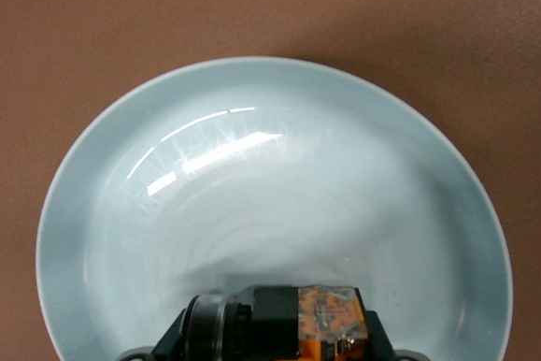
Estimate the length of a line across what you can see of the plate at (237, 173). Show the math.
Actual span ≈ 16.7 cm
Edge pixels: (42, 215), (496, 217)
Apparent span = sqrt((496 - 42)^2 + (217 - 215)^2) = 454 px
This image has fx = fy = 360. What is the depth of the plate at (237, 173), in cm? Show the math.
Distance from the camera = focal length * actual span / apparent span = 360 * 16.7 / 454 = 13.2 cm
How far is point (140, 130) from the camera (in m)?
0.138
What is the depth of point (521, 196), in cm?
13.8
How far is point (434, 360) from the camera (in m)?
0.147
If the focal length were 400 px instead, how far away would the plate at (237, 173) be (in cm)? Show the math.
Distance from the camera = focal length * actual span / apparent span = 400 * 16.7 / 454 = 14.7 cm
